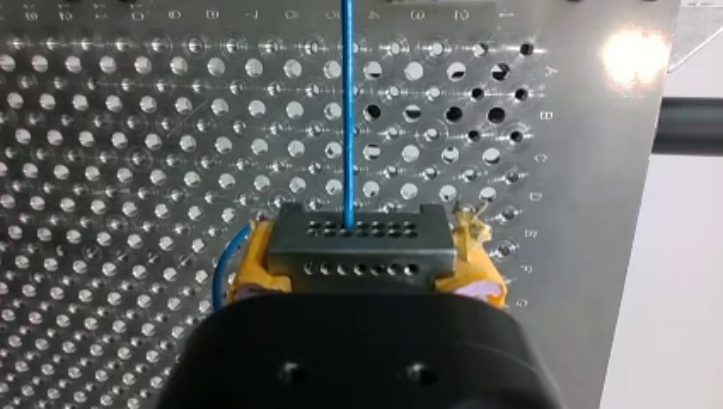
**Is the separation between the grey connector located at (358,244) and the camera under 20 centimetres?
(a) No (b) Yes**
(b) Yes

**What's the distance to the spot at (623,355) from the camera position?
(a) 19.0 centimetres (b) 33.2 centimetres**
(b) 33.2 centimetres

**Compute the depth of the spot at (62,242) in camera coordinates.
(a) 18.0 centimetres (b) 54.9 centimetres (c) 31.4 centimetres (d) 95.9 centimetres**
(c) 31.4 centimetres

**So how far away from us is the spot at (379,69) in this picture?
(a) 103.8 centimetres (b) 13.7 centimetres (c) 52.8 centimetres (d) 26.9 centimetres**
(d) 26.9 centimetres

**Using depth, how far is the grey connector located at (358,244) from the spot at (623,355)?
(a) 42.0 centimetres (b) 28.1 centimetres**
(b) 28.1 centimetres

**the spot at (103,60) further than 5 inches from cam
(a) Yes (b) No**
(a) Yes

